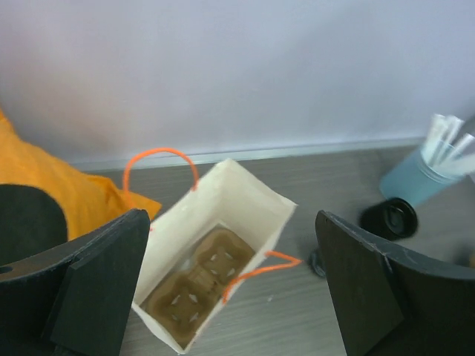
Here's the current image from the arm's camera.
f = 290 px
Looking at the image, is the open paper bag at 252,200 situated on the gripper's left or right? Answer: Right, as far as I can tell.
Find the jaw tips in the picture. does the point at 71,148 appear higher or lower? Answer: In the picture, the point at 71,148 appears higher than the jaw tips.
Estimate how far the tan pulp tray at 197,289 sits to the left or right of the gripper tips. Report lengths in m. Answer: About 0.072 meters left.
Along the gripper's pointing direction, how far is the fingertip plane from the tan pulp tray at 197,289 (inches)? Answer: About 4.2 inches, forward only.
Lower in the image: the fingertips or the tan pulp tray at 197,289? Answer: The tan pulp tray at 197,289 is lower in the image.
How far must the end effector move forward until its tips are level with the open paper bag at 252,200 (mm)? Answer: I'd say 164 millimeters.
